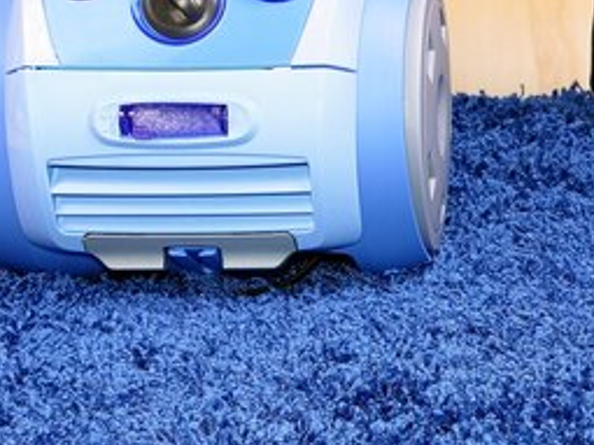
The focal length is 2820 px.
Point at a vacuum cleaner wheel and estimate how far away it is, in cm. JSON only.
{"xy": [427, 110], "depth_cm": 182.6}
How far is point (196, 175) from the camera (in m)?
1.752
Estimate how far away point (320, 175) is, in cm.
175.1
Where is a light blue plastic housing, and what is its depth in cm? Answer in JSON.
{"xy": [243, 54], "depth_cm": 174.4}
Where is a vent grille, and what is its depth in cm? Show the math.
Pixel: (182, 199)
Opposite edges: (52, 199), (310, 199)
Size in pixels = 310 − 52 = 258 px
Physical size ≈ 16.1 cm
Distance = focal length × physical size ÷ size in pixels = 2820 × 16.1 ÷ 258 = 176.0 cm
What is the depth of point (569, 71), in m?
2.331
